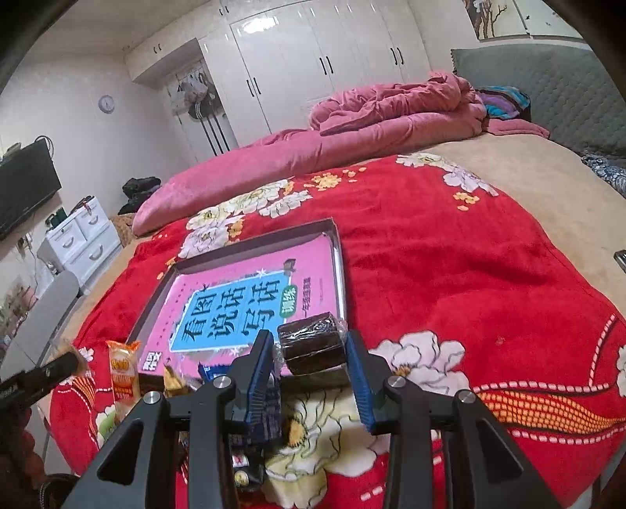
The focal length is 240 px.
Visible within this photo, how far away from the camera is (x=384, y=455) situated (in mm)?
122

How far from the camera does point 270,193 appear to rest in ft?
1.783

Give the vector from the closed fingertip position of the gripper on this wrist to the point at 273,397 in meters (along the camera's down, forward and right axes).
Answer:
(0.053, 0.028, -0.028)

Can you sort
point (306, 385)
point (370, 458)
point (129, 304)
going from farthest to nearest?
1. point (129, 304)
2. point (306, 385)
3. point (370, 458)

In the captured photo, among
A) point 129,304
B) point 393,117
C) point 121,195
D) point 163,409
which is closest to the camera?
point 163,409

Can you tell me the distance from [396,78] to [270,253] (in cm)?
272.5

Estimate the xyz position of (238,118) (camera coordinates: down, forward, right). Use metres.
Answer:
(-1.714, 2.160, -0.791)

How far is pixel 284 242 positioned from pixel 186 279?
190 millimetres

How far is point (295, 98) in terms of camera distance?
2.040 metres

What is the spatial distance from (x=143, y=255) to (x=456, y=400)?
0.716 meters

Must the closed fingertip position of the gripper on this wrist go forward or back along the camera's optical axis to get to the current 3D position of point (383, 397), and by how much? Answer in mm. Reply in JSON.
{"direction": "back", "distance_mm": 56}

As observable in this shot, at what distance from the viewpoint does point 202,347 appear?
258 millimetres

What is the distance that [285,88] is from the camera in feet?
6.455

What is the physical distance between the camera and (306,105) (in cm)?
209.3

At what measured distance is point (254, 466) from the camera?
5.00 inches

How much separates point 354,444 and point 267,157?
0.732 meters

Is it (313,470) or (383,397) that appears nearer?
(383,397)

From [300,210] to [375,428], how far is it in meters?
0.388

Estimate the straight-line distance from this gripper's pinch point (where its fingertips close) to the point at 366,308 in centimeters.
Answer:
11.6

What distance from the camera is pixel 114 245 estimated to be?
1.288 meters

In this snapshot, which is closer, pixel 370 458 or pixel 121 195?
pixel 370 458

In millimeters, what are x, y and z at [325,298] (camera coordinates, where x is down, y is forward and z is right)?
(27, 259, 17)

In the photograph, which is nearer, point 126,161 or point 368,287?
point 368,287

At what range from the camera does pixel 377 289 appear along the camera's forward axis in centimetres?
24.6

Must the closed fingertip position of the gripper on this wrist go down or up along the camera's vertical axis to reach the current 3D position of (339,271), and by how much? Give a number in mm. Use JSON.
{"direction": "up", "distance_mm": 40}

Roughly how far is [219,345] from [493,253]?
0.327m

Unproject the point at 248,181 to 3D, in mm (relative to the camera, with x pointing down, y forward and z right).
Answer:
(-268, 643, -179)
